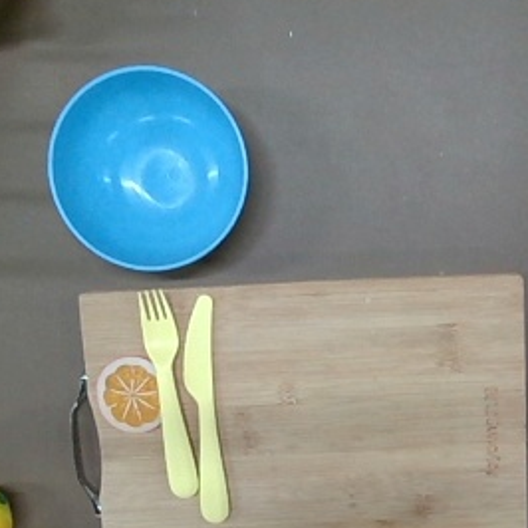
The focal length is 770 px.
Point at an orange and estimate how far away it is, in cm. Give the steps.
Position in the image: (126, 382)
Edge pixels: (129, 358), (129, 431)
Span in pixels = 431 - 358 = 73 px
Physical span ≈ 5.6 cm
Depth = focal length · physical span / span in pixels = 770 · 5.6 / 73 = 59.1 cm
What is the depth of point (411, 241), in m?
0.58
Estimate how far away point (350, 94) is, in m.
0.56
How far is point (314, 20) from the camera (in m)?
0.55
